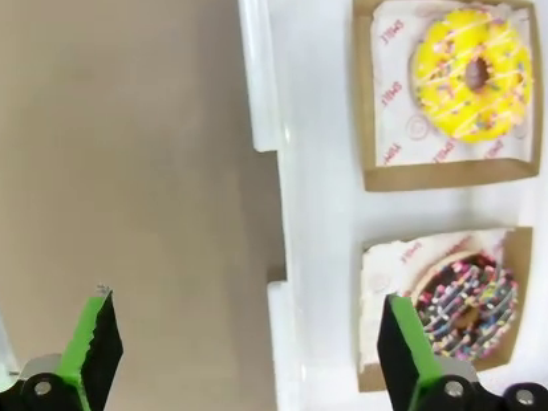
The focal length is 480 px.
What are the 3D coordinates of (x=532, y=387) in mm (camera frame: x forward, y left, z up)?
(97, -62, -43)

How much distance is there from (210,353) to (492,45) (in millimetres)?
323

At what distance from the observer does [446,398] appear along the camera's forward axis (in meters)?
0.097

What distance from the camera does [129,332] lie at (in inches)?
15.05

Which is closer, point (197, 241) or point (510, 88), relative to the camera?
point (510, 88)

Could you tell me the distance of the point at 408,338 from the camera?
0.123 metres

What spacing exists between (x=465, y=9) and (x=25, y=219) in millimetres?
366

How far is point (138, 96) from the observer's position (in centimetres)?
32.9

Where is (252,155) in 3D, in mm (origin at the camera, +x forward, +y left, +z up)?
(346, 15, 36)

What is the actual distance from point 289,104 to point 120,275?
187mm

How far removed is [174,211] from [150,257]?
0.142 ft

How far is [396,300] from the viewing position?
14.1 cm

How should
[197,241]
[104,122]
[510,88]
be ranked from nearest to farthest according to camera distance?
[510,88]
[104,122]
[197,241]

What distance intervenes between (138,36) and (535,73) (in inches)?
11.36

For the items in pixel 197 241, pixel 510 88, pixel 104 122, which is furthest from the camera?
pixel 197 241

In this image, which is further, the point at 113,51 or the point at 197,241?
the point at 197,241

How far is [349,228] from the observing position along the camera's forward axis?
359 millimetres

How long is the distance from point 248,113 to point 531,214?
0.248 metres

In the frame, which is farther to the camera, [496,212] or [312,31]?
[496,212]

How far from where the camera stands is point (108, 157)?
1.114 ft

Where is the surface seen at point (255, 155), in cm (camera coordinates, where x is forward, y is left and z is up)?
(34.6, 1.3, 3.6)

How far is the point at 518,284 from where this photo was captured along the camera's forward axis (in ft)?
1.166

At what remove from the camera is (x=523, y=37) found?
30.1cm
